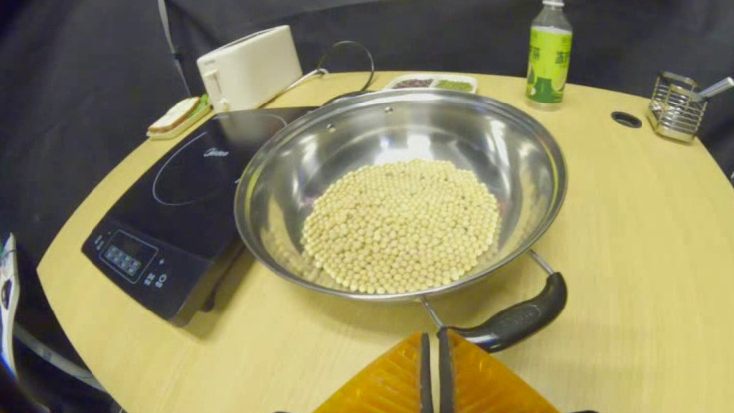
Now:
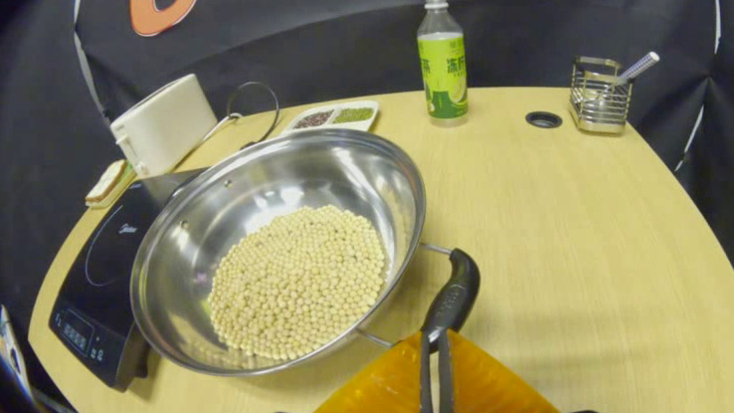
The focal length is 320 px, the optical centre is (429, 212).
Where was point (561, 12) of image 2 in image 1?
[645, 27]
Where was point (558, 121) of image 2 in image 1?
[638, 124]
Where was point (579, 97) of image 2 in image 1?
[658, 105]
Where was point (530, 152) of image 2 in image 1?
[613, 145]
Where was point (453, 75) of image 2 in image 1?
[558, 65]
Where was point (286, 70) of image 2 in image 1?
[379, 37]
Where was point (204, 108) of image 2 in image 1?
[293, 59]
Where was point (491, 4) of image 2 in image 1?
[586, 10]
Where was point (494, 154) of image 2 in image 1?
[587, 142]
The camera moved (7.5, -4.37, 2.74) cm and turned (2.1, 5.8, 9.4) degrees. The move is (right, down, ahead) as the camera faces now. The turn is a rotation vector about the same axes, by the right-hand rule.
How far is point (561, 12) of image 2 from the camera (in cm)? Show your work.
Match in image 1: (645, 27)
Lens distortion: too large to triangulate
Depth ≈ 52.2 cm
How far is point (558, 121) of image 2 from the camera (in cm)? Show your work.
Match in image 1: (638, 124)
Lens distortion: too large to triangulate
Depth ≈ 44.1 cm
